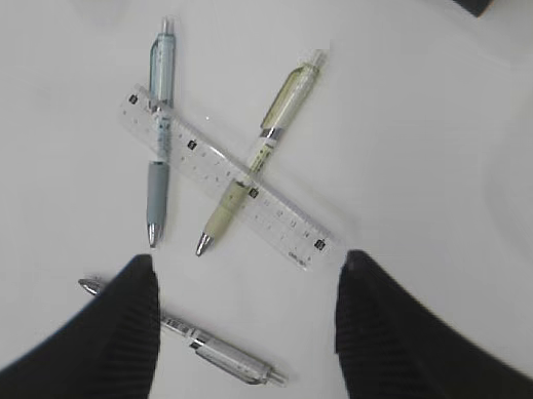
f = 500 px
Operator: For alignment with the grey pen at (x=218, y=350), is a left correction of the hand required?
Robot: yes
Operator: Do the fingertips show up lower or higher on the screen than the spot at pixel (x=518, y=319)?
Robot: higher
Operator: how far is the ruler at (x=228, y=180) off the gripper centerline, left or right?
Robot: left: 0.7 centimetres
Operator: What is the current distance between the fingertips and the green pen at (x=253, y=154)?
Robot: 20.0 centimetres
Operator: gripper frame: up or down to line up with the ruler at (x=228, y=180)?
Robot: down
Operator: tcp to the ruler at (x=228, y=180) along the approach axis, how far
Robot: 18.9 centimetres
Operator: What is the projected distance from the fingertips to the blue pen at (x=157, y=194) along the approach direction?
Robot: 19.3 centimetres
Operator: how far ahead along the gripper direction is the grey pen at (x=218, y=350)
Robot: 14.2 centimetres
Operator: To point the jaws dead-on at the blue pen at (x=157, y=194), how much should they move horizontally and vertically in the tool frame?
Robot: left: 5.3 centimetres, down: 8.3 centimetres
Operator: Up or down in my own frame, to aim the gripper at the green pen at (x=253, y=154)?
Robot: down
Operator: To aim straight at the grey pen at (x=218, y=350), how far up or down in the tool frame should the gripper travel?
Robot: down: 16.7 centimetres
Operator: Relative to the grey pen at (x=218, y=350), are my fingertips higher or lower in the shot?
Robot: higher
